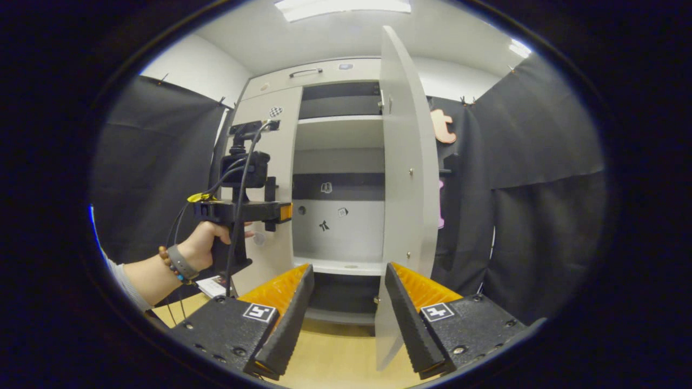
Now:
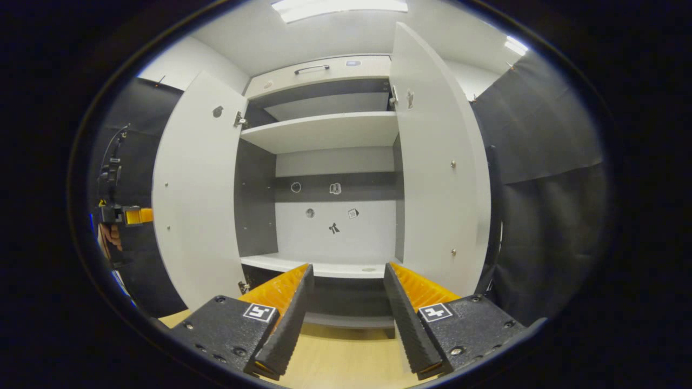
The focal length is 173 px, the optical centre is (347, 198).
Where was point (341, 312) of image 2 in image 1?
[327, 306]
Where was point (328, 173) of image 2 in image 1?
[321, 172]
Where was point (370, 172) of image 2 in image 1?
[360, 172]
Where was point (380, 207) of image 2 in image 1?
[368, 207]
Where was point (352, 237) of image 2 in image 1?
[341, 235]
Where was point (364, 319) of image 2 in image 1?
[348, 314]
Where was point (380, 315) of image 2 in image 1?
[364, 312]
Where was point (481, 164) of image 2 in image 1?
[432, 172]
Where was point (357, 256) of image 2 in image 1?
[345, 254]
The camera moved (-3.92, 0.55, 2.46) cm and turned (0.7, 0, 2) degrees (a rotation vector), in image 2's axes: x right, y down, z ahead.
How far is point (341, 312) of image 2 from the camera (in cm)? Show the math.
Same point in image 1: (327, 306)
Lens distortion: too large to triangulate
Estimated depth ≈ 50.7 cm
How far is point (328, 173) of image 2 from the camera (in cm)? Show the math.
Same point in image 1: (321, 172)
Lens distortion: small
Corrected for the turn = (321, 172) rotated by (-0.7, 0, -2) degrees = (320, 175)
Parallax in x = 320 - 328 = -8 px, too small to triangulate
Estimated depth ≈ 66.9 cm
